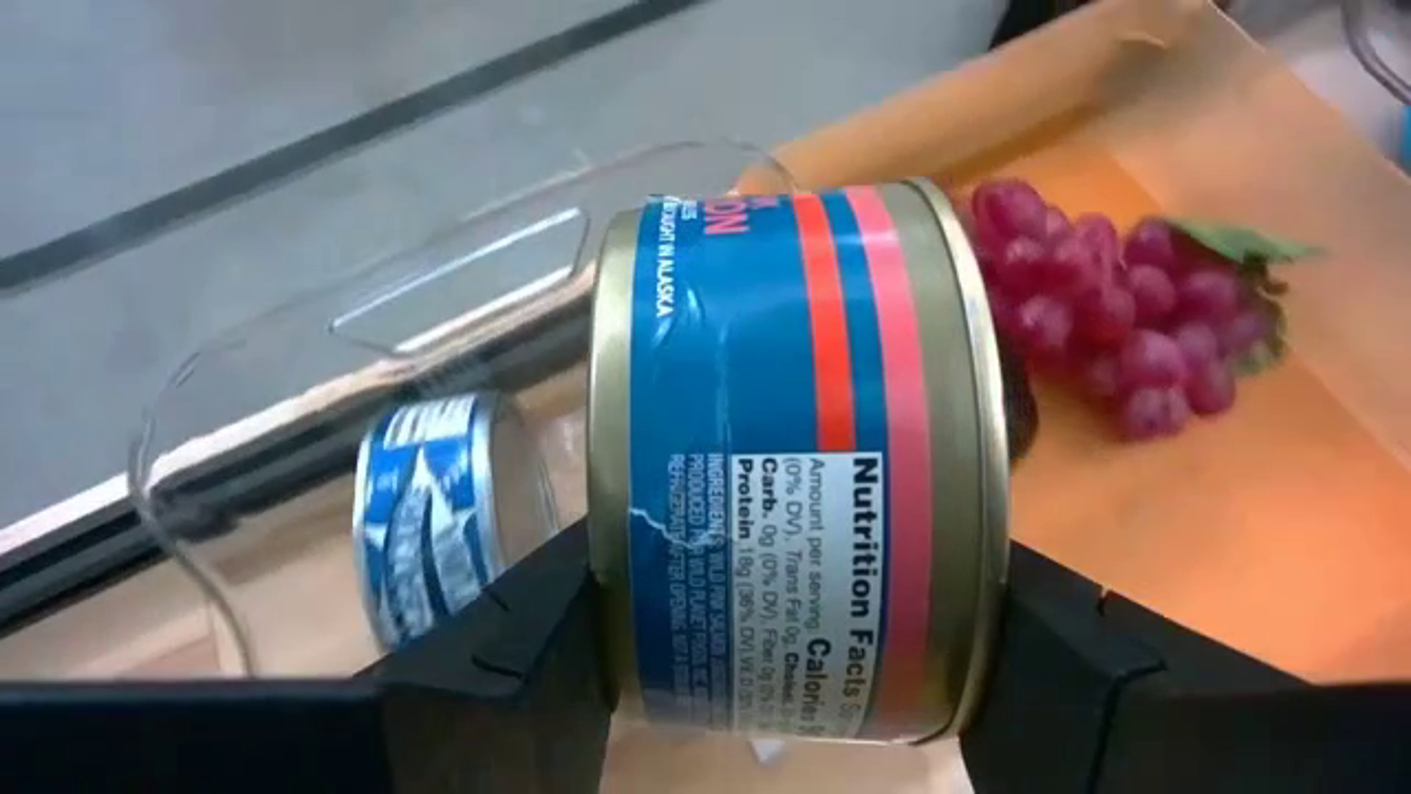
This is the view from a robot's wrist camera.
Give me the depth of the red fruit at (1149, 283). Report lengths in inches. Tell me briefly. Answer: From where the picture was taken, the red fruit at (1149, 283) is about 8.8 inches away.
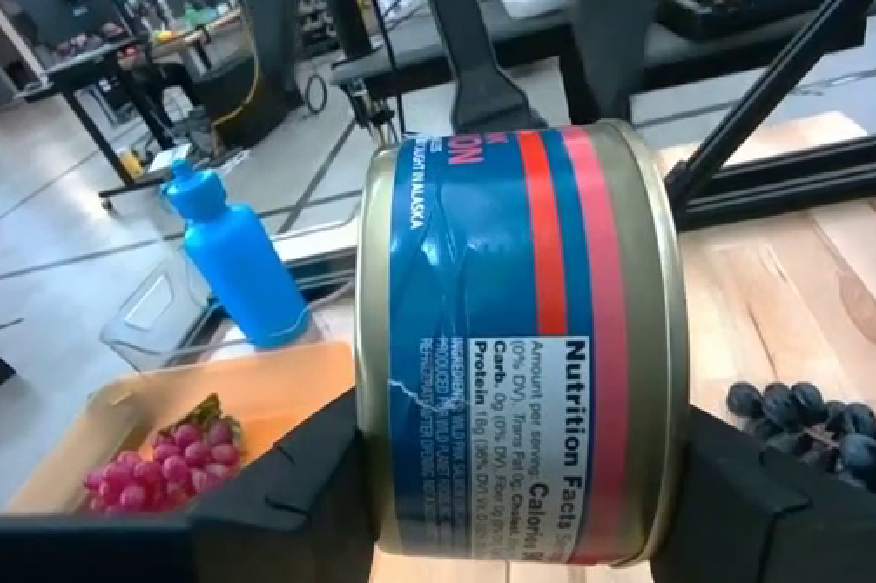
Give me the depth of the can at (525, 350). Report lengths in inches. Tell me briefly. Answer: From where the picture was taken, the can at (525, 350) is about 3.0 inches away.
